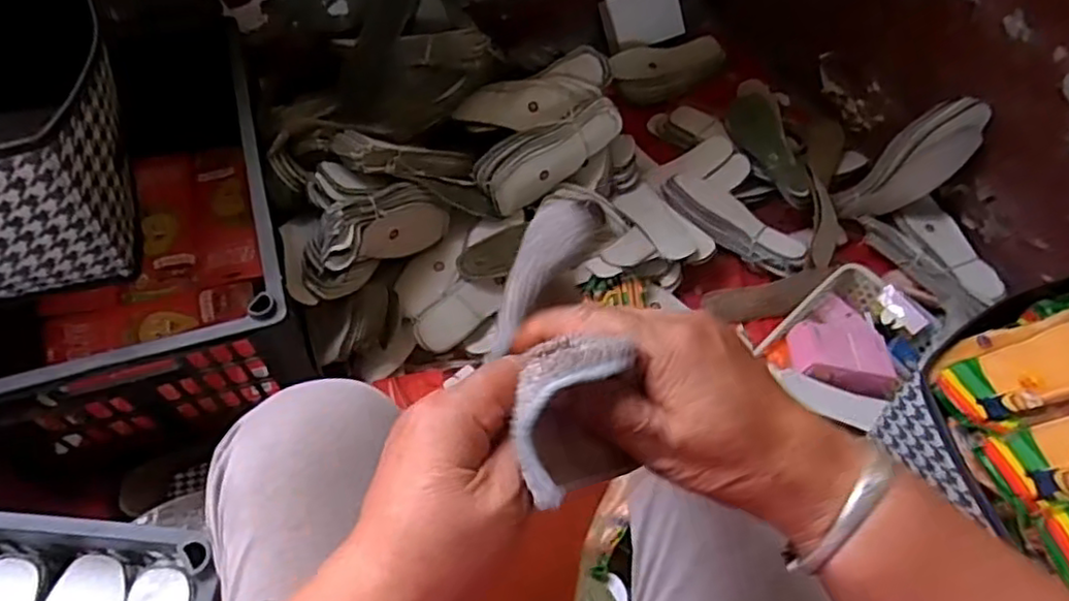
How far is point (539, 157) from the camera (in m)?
0.943
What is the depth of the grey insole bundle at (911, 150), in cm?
101.9
